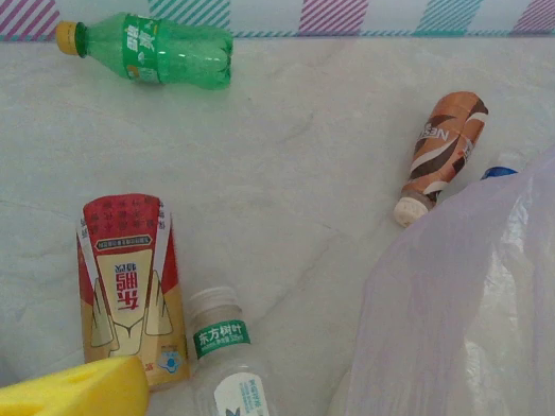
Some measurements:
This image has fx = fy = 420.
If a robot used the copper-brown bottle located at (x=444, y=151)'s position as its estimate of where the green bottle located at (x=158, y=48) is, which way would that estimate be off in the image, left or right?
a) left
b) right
b) right
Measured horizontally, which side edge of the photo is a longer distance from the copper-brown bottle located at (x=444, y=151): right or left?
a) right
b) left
b) left
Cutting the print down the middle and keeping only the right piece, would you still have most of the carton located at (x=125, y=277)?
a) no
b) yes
a) no
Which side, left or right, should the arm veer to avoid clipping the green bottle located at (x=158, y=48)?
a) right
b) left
a) right
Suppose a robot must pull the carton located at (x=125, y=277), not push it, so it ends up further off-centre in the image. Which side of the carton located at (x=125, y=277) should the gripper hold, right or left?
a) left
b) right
a) left
